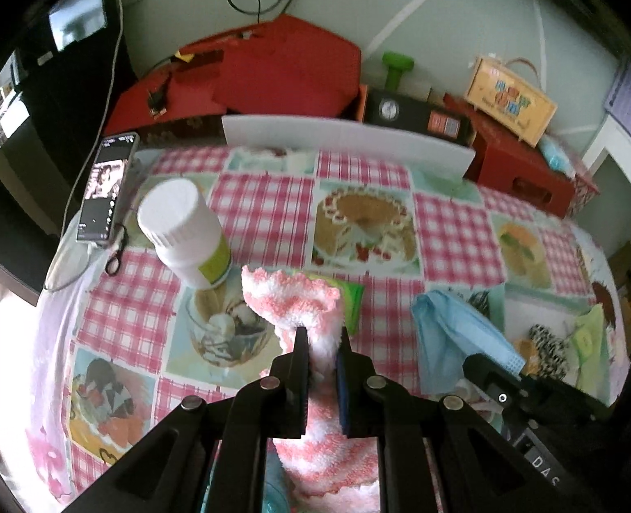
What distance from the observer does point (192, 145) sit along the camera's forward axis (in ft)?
1.58

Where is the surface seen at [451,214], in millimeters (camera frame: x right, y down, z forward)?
(176, -56, 291)

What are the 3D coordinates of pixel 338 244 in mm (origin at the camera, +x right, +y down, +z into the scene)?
(24, -12, 260)

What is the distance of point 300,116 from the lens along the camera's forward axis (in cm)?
33.3

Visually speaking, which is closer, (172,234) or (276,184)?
(172,234)

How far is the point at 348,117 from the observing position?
0.34 metres

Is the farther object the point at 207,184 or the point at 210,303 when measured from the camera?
the point at 207,184

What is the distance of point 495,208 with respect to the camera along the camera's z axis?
308 mm

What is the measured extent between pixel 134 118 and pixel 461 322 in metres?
0.59

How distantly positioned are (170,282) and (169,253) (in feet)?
0.29

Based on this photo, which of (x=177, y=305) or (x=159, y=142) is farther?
(x=159, y=142)

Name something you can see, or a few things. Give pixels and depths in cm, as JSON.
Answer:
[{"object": "desk", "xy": [258, 202], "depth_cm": 28.1}, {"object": "white bottle", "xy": [184, 230], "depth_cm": 15.1}, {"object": "pink-and-white fuzzy sock", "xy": [297, 300], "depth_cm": 11.6}]

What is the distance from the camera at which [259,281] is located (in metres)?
0.12

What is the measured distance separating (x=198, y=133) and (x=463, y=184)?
1.761ft

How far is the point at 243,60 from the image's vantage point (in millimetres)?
264

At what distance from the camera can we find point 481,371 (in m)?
0.12

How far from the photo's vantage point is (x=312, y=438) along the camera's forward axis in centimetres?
9.2

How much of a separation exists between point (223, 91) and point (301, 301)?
363 mm
